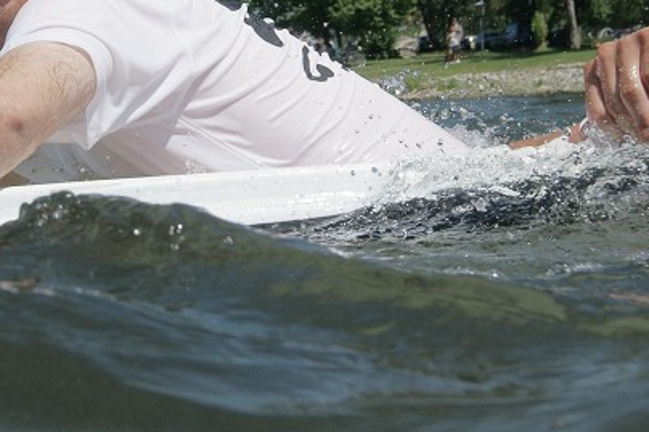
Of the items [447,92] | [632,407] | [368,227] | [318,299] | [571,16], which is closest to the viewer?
[632,407]

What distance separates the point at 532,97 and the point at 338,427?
22570mm

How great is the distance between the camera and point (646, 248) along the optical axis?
8.94ft

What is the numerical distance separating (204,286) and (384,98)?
4.68 ft

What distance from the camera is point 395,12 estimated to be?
44686 mm

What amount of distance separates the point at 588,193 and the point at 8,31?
4.66ft

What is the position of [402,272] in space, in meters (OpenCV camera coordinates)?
(0.14, 0.10, 2.49)

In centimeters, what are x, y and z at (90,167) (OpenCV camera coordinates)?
(-61, -13, 344)

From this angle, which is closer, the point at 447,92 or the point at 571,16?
the point at 447,92

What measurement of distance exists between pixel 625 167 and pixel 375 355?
1382mm

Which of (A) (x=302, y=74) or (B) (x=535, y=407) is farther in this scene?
(A) (x=302, y=74)

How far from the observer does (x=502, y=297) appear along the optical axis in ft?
7.55

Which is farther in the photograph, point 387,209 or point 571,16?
point 571,16

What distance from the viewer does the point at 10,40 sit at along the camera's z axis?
285 centimetres

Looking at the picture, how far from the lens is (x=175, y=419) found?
1753mm

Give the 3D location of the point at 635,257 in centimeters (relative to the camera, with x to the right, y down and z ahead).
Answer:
(60, 8, 264)

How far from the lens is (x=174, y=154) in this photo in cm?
330

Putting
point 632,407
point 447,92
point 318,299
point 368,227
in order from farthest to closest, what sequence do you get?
point 447,92, point 368,227, point 318,299, point 632,407

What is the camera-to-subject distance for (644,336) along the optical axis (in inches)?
82.1

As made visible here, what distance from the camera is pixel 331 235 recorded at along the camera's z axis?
297 cm

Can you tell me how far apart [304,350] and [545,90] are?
24.3 meters

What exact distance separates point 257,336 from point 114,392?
0.35 m

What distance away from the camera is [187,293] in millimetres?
2377
